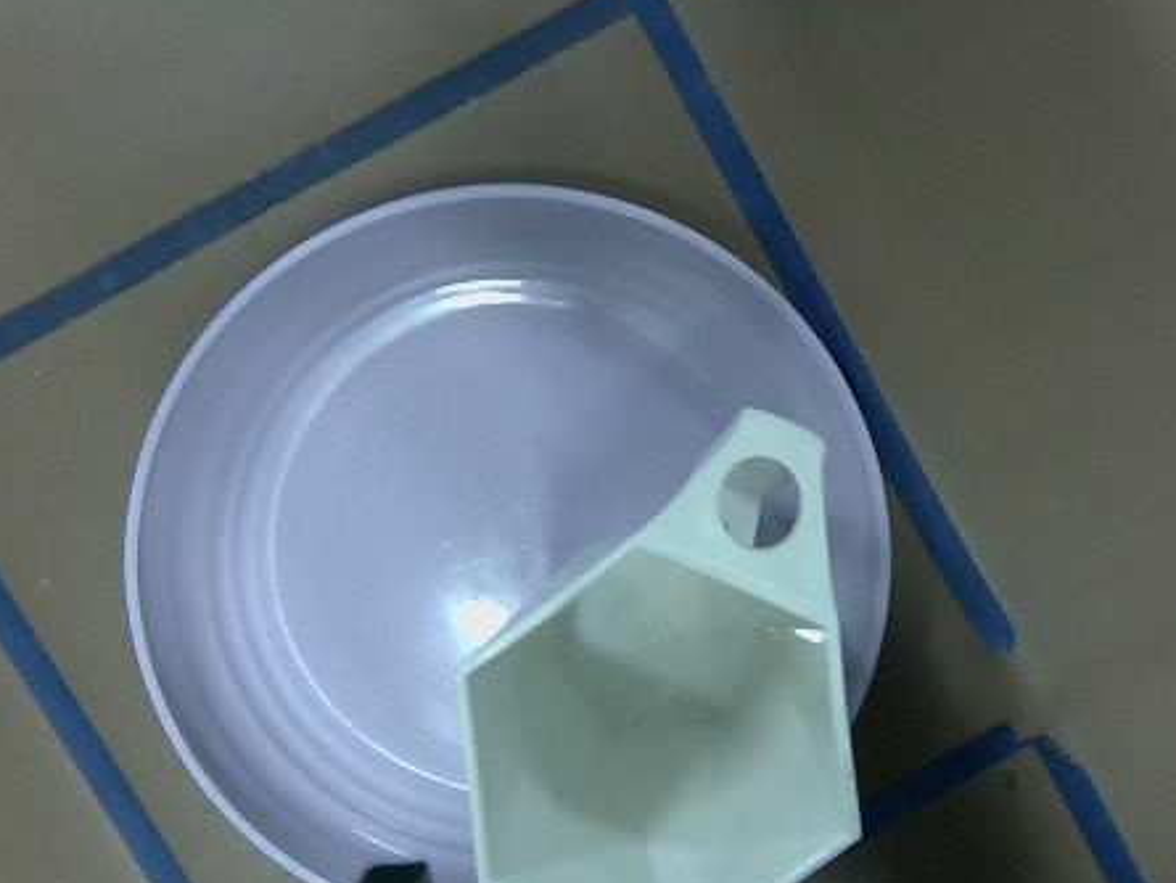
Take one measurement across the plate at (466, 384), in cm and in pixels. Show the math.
Actual size ≈ 19.7 cm
Edges: (185, 765), (796, 316)
Size in pixels = √((796 − 185)² + (765 − 316)²) = 758 px
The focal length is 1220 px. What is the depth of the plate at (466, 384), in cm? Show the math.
Depth = focal length × actual size ÷ size in pixels = 1220 × 19.7 ÷ 758 = 31.7 cm
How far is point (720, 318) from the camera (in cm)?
33.3
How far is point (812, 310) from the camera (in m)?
0.347
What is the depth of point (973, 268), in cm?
34.9
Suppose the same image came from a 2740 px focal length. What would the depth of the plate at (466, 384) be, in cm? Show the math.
Depth = focal length × actual size ÷ size in pixels = 2740 × 19.7 ÷ 758 = 71.2 cm
